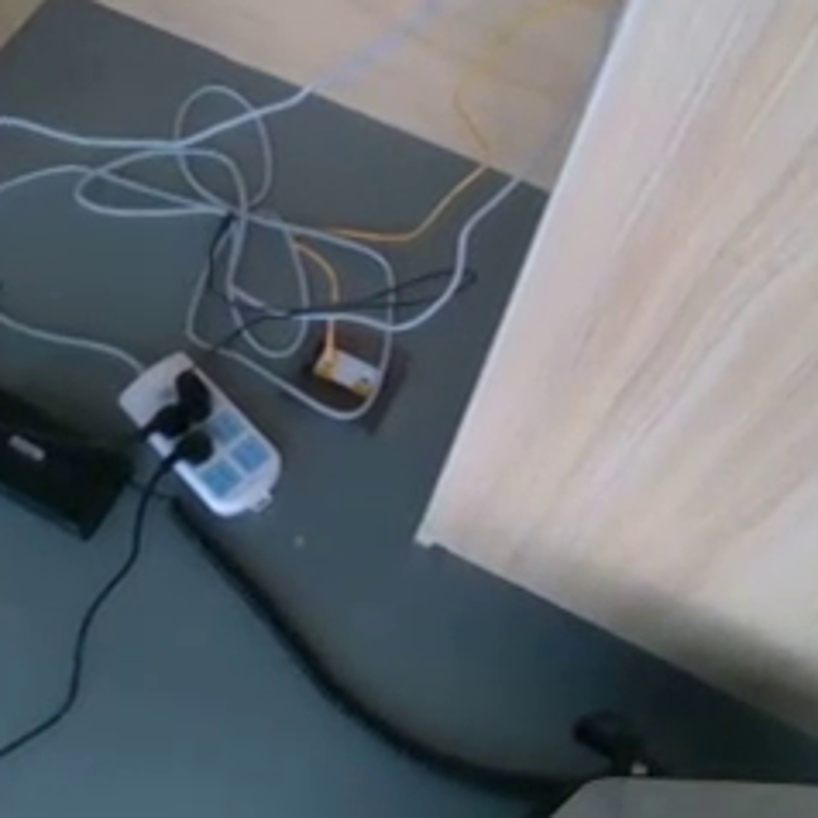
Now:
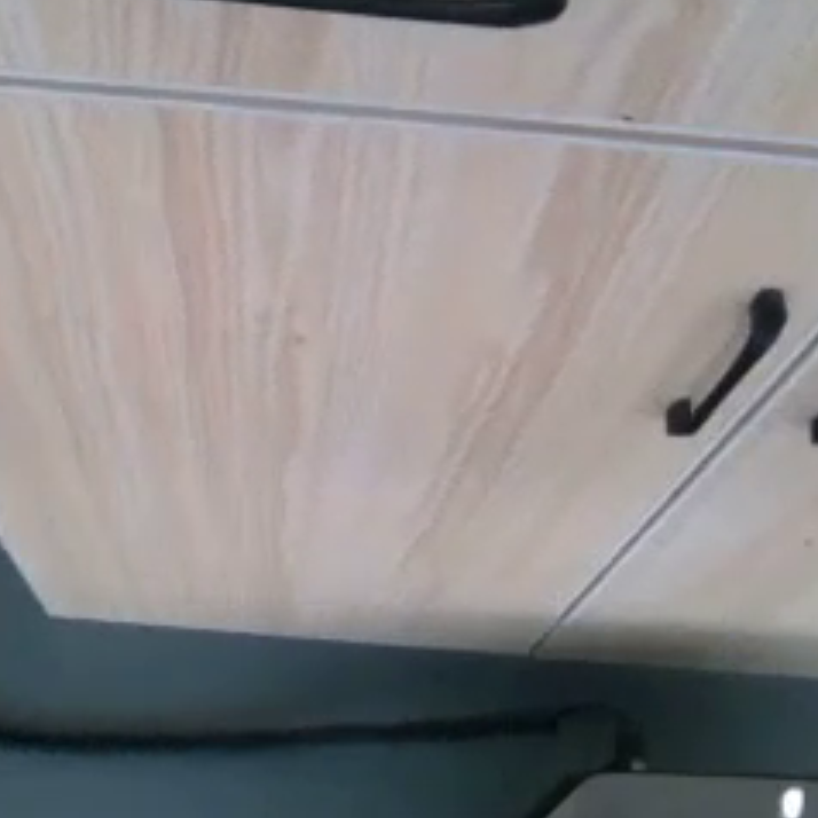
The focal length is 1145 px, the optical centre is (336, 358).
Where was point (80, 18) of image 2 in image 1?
out of view
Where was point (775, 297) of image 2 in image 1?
out of view
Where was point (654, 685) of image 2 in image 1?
out of view
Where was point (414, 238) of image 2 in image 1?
out of view
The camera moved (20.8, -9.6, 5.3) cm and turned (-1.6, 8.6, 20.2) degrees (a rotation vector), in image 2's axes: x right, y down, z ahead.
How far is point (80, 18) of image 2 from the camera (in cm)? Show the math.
Match in image 1: out of view, so can't triangulate
Estimated depth: about 34.6 cm
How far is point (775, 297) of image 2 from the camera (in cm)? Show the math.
Match in image 1: out of view, so can't triangulate
Estimated depth: about 45.4 cm
